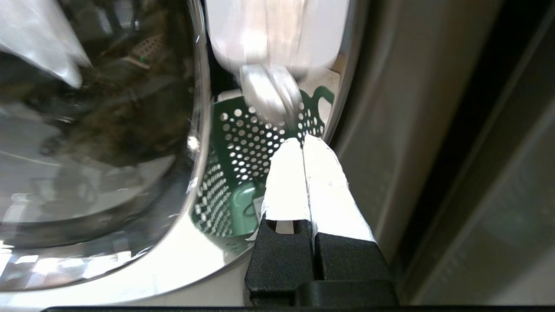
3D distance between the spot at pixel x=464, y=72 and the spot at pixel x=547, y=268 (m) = 0.180
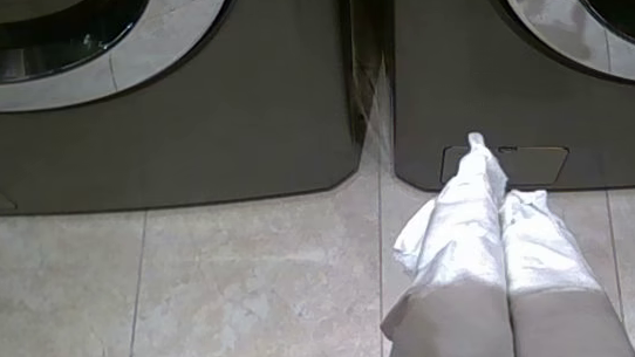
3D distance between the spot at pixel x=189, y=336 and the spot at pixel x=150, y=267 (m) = 0.119
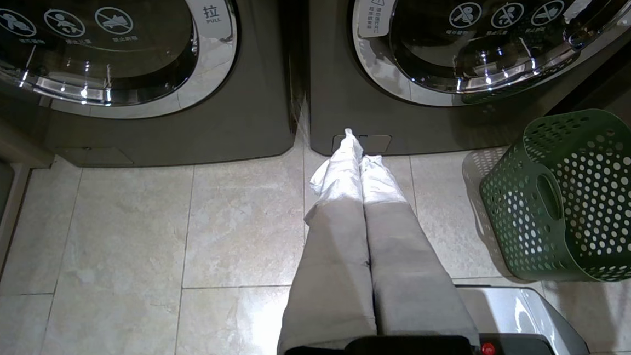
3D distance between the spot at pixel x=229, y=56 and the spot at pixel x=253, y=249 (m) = 0.561
